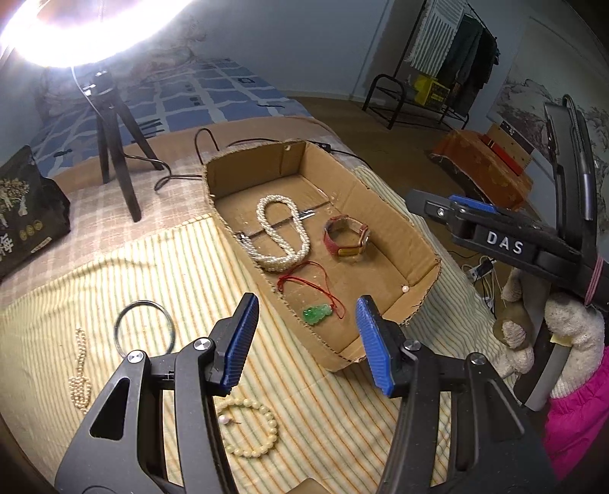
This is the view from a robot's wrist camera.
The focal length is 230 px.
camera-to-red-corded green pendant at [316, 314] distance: 8.7 inches.
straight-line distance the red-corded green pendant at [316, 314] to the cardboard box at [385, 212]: 5.9 inches.
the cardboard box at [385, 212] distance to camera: 10.9 inches.
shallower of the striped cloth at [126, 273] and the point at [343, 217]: The striped cloth at [126, 273].
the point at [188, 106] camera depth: 20.1 inches.
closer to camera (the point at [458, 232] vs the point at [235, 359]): The point at [235, 359].
